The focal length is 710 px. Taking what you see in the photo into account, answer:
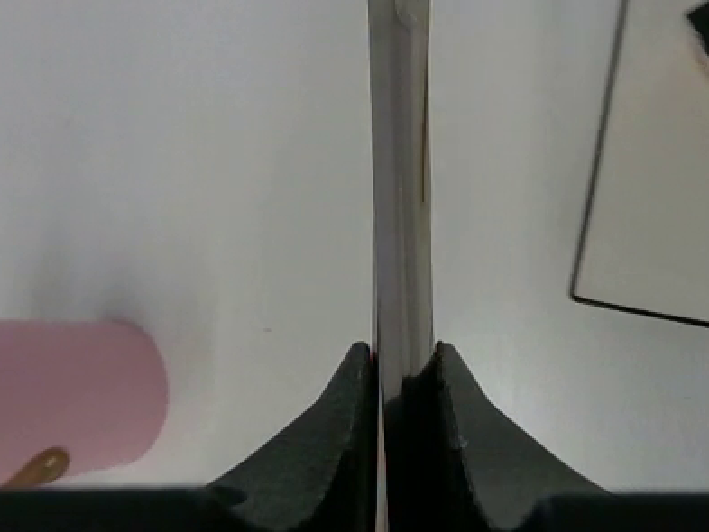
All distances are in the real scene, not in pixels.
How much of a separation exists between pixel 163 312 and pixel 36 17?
296 millimetres

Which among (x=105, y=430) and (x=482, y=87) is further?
(x=105, y=430)

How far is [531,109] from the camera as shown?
38.7 centimetres

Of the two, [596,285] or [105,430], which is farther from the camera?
[105,430]

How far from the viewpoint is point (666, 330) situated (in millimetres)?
341

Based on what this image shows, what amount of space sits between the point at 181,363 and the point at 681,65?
0.366 meters

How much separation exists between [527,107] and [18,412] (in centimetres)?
33.2

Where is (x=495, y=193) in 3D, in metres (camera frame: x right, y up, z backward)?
(0.080, 0.041, -0.394)

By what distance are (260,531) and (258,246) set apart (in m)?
0.435

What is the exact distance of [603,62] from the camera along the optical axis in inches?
14.55

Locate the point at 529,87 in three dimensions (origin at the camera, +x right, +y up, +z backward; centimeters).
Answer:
(9.9, 10.0, -38.9)

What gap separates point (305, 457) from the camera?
3.52 inches

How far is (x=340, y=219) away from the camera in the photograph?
1.457ft

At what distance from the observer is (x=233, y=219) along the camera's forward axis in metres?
0.487

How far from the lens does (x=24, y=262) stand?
593mm

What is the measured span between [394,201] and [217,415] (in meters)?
0.364

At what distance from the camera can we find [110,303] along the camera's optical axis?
0.539m

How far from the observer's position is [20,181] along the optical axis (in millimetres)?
603

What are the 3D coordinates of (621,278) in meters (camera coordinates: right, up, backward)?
(0.137, -0.006, -0.352)

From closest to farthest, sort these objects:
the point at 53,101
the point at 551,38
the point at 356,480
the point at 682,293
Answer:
the point at 356,480 → the point at 682,293 → the point at 551,38 → the point at 53,101

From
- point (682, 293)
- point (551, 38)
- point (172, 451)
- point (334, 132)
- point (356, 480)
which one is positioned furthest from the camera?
point (172, 451)

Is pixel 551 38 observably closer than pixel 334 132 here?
Yes

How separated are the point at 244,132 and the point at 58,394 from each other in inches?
7.99
